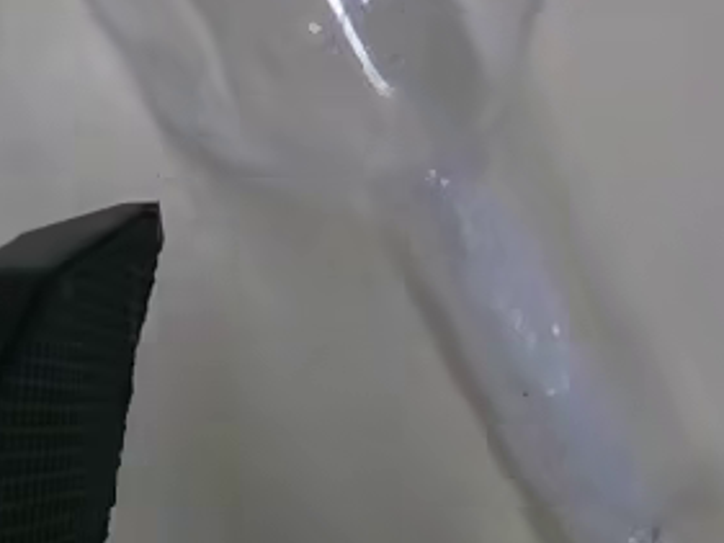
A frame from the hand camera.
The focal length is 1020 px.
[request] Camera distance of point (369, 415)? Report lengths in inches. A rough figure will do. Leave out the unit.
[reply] 7
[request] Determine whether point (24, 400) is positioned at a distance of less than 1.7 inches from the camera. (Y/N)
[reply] N.
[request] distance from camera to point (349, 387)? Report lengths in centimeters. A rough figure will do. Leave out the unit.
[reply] 18
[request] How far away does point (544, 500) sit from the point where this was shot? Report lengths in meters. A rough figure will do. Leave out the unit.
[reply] 0.19
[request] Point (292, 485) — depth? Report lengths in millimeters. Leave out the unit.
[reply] 177
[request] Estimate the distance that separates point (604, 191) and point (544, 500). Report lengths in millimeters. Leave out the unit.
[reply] 58
